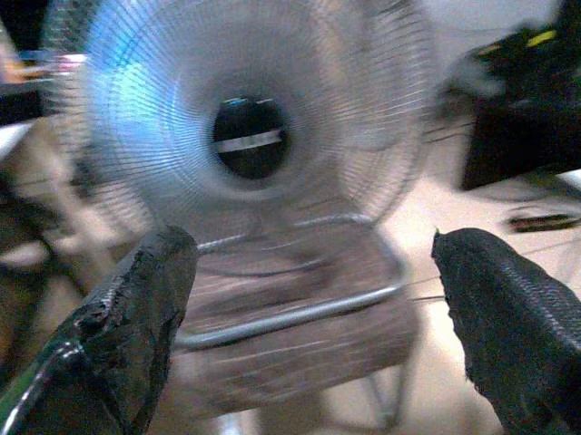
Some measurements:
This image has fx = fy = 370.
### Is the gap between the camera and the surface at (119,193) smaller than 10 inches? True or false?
false

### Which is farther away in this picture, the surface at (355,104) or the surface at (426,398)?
the surface at (426,398)

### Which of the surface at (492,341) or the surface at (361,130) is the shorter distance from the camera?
the surface at (492,341)

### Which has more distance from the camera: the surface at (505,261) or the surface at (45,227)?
the surface at (45,227)

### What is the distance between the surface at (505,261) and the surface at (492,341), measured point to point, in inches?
0.7 inches

